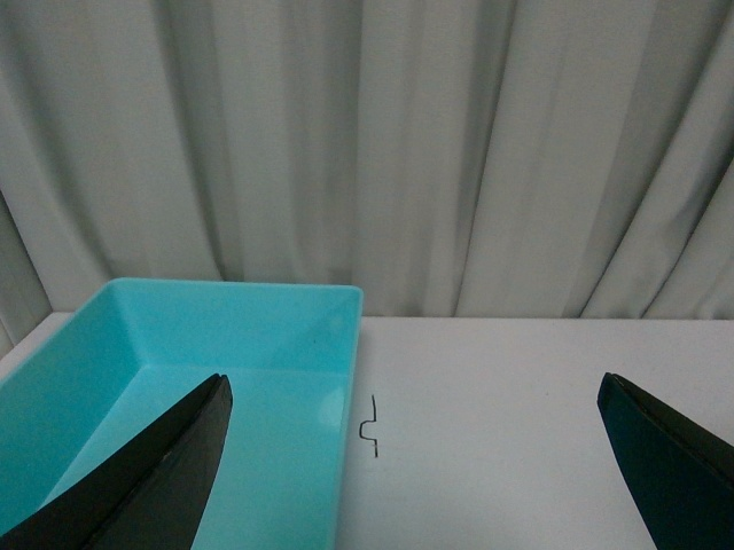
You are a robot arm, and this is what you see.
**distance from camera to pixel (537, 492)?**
36.0 centimeters

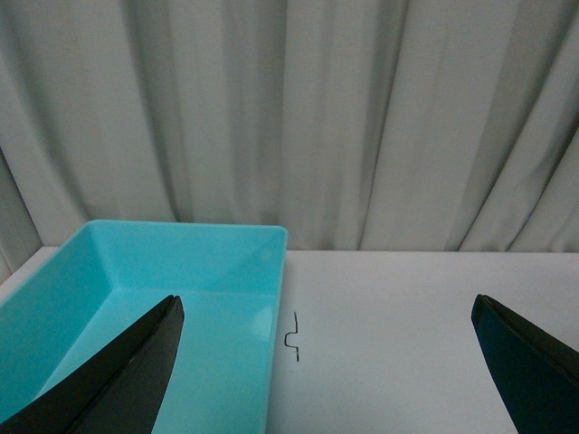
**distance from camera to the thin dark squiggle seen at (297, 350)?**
39.9 centimeters

